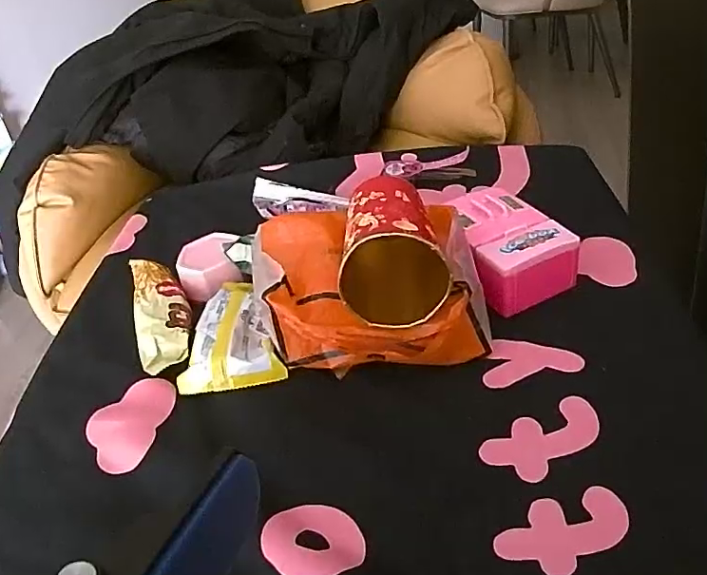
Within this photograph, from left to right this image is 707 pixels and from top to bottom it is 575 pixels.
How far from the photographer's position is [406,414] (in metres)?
0.36

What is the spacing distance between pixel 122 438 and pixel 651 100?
0.84 meters

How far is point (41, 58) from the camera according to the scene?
2.24 meters

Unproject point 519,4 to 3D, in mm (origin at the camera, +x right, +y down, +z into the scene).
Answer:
(579, -1078, 1958)

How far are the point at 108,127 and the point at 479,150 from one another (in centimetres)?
51.5

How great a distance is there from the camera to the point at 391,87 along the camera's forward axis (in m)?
0.72

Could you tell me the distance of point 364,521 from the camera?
0.30 m

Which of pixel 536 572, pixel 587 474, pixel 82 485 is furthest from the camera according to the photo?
pixel 82 485

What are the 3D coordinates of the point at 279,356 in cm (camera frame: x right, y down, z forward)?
(-5.1, 4.7, 39.6)

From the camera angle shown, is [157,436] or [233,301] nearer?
[157,436]

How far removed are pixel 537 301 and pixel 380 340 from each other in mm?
134

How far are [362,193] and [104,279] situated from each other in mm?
321

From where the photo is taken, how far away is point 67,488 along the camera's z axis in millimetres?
347

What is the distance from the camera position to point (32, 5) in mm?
2127

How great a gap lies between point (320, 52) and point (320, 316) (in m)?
0.62

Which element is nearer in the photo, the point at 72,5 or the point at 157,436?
the point at 157,436

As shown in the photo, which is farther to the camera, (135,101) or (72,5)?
(72,5)

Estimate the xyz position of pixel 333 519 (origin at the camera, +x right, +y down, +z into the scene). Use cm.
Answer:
(-1.5, 12.5, 30.2)

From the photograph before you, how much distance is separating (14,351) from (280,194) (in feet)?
5.06

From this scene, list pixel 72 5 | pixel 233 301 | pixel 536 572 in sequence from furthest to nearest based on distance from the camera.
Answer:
pixel 72 5 → pixel 233 301 → pixel 536 572

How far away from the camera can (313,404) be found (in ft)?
1.24

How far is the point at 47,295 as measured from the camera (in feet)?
2.31

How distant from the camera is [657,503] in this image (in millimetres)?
266
